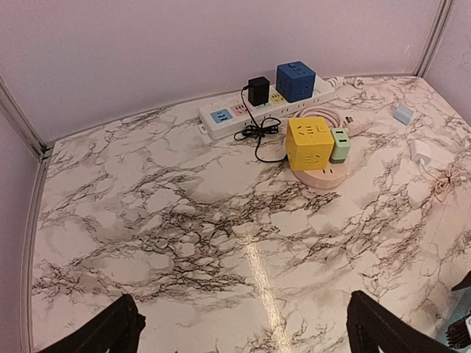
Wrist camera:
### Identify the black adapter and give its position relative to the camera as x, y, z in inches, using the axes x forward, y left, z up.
(17.4, -1.4, 7.0)

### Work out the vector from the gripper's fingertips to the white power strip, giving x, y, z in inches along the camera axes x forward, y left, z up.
(14.3, 1.2, 6.8)

